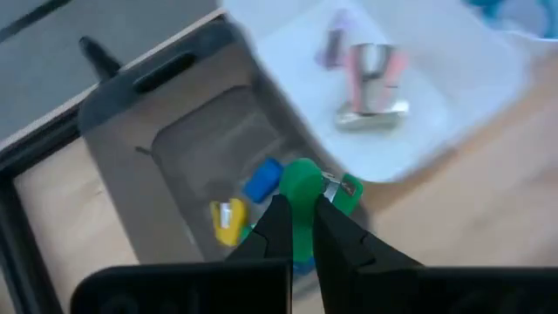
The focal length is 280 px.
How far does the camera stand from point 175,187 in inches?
10.27

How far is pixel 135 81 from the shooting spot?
0.726ft

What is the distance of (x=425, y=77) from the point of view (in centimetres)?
26.0

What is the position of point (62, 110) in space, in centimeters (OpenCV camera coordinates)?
(-21.8, -4.9, 27.9)

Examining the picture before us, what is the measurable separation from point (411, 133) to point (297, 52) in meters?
0.132

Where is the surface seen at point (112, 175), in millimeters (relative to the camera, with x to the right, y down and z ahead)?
(-122, 12, 204)

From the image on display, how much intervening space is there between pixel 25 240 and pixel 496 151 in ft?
1.421

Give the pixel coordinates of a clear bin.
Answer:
[418,96]

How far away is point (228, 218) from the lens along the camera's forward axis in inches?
9.13

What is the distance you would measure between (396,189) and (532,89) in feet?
0.518

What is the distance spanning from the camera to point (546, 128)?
0.246 meters

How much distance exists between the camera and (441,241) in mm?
234

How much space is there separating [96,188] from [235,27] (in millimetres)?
202

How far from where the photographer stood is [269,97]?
249 mm

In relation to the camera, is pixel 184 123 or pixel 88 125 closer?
pixel 88 125

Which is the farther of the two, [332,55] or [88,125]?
[332,55]

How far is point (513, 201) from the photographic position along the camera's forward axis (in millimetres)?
235
